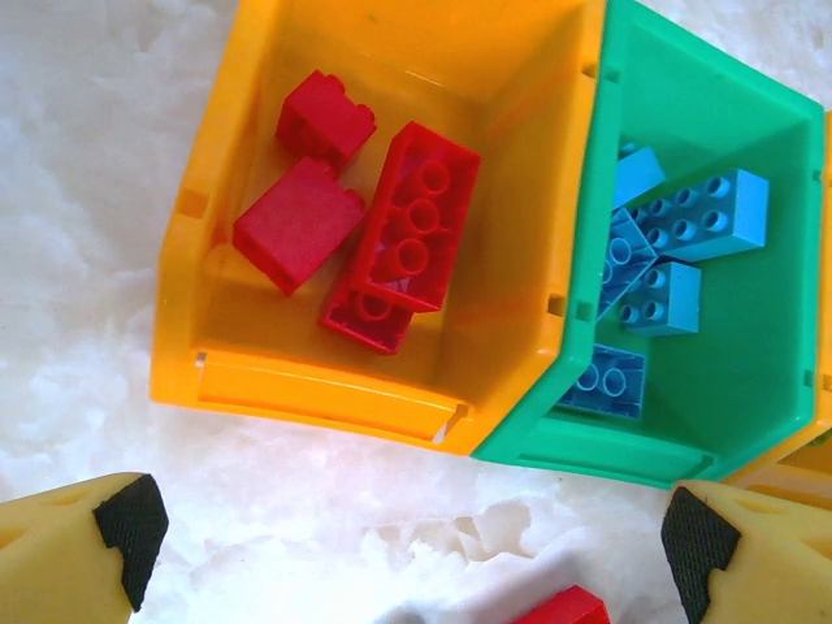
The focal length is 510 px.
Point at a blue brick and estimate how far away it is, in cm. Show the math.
Location: (711, 220)
Edge pixels: (695, 186), (721, 255)
Size in pixels = √((721 - 695)² + (255 - 186)²) = 74 px
True size ≈ 3.5 cm
Distance from the camera = focal length × true size / size in pixels = 510 × 3.5 / 74 = 24.1 cm
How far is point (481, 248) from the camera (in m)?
0.219
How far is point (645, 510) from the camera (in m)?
0.269
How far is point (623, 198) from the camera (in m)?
0.240
